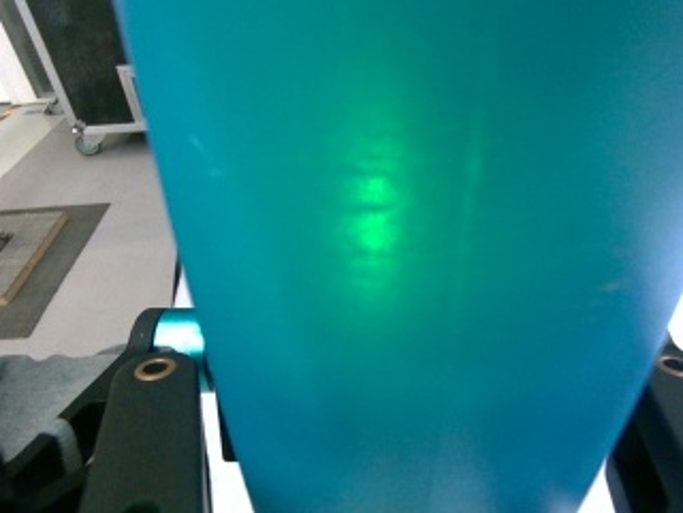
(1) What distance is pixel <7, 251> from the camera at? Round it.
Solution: 1.33 m, roughly.
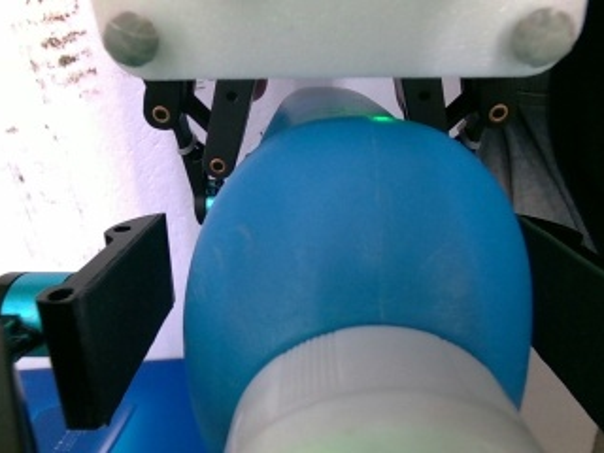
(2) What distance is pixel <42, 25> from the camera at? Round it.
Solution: 0.24 m, roughly.
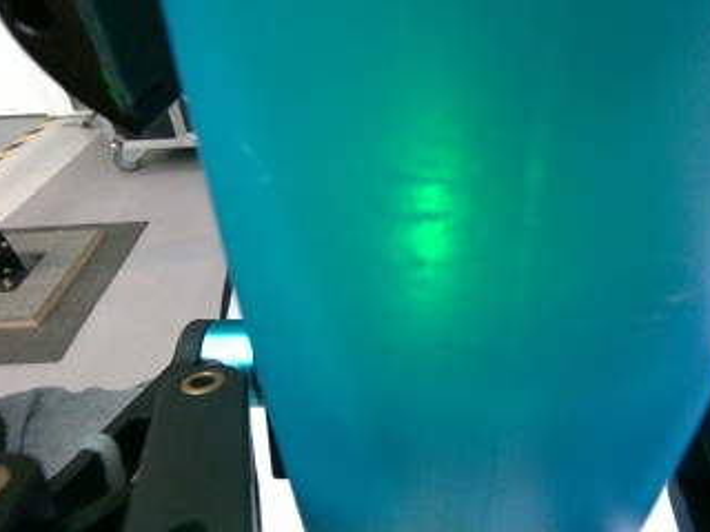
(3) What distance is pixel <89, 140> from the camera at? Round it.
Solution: 2.16 m, roughly.
